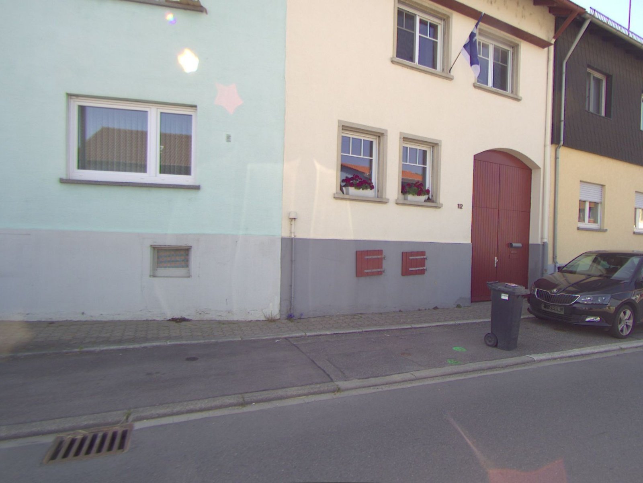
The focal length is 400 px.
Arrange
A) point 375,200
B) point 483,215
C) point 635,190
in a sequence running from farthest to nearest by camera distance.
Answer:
point 635,190 → point 483,215 → point 375,200

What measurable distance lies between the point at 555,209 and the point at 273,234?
8374 millimetres

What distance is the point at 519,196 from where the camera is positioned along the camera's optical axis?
1050 cm

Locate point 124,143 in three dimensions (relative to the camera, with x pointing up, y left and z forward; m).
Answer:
(1.63, 3.39, 6.97)

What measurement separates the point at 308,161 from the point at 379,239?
6.86 ft

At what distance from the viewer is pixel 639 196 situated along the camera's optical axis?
1342 centimetres

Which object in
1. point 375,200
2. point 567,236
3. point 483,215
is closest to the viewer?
point 375,200

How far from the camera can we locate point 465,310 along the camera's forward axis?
7.82 metres

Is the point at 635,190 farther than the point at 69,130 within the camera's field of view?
Yes

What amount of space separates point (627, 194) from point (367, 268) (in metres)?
10.7

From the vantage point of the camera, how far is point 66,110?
6.52 meters

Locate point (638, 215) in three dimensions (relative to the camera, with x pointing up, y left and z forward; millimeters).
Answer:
(880, -11293, 13647)

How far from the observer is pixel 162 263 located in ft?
22.4

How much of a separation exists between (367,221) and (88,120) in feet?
17.2

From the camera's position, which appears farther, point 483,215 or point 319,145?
point 483,215

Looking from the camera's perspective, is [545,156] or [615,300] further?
[545,156]

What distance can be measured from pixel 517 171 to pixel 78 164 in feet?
32.7

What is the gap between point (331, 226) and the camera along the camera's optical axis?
7534mm

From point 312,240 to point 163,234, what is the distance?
8.41ft

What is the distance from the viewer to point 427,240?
8.61 metres

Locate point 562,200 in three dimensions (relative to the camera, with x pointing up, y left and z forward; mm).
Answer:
(1114, -6839, 10959)

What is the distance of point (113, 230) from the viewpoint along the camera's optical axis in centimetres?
654

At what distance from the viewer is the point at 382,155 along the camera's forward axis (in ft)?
26.3
